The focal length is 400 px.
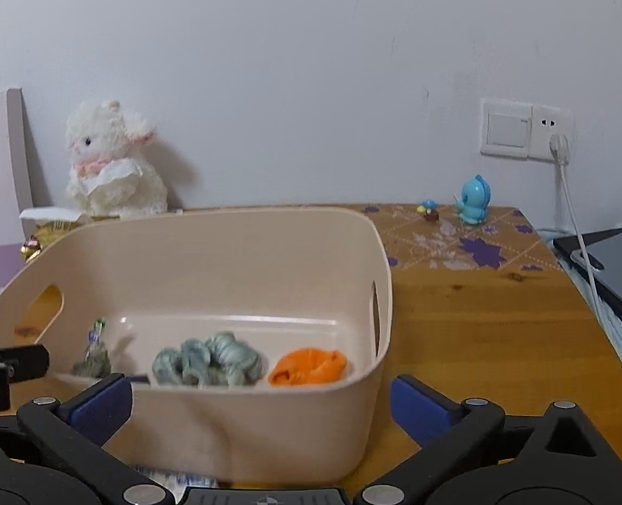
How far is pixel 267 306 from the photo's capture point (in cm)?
38.3

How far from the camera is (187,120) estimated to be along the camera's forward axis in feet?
1.942

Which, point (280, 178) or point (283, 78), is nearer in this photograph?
point (283, 78)

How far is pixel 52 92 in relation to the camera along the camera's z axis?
0.562 metres

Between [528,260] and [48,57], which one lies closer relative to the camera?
[528,260]

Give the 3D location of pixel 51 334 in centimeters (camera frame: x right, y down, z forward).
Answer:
(-23.3, 7.1, 30.5)

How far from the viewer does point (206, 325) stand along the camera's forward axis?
386mm

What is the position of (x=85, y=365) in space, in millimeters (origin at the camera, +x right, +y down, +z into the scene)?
(-196, 97, 304)

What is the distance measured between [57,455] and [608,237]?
30.89 inches

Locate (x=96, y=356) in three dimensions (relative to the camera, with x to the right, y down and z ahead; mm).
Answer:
(-187, 89, 309)

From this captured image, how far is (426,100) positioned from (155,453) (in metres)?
0.557

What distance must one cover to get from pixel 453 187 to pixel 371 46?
0.825 feet

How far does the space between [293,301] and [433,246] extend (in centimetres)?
22.7

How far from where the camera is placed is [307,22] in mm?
510

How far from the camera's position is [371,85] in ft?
1.807

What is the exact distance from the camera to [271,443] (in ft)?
0.643

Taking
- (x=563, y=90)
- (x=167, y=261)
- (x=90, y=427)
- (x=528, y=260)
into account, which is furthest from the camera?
(x=563, y=90)

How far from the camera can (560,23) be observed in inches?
18.20

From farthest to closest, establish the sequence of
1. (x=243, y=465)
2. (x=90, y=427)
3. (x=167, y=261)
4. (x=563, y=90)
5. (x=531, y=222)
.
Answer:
(x=531, y=222), (x=563, y=90), (x=167, y=261), (x=243, y=465), (x=90, y=427)

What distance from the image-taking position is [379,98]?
0.560m

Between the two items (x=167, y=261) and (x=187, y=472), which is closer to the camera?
(x=187, y=472)

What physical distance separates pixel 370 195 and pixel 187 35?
0.377 m

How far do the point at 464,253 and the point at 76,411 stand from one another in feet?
1.585
